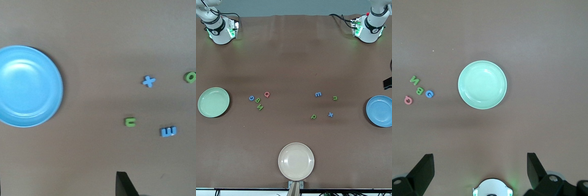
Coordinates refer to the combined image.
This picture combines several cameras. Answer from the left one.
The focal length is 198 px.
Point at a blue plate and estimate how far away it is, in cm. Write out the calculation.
Pixel: (21, 86)
Opposite edges: (20, 45), (20, 127)
Span in pixels = 127 - 45 = 82 px
True span ≈ 19.9 cm
Depth = focal length · true span / span in pixels = 198 · 19.9 / 82 = 48.1 cm
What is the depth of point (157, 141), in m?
0.537
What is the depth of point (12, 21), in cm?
45.1
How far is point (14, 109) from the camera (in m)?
0.508
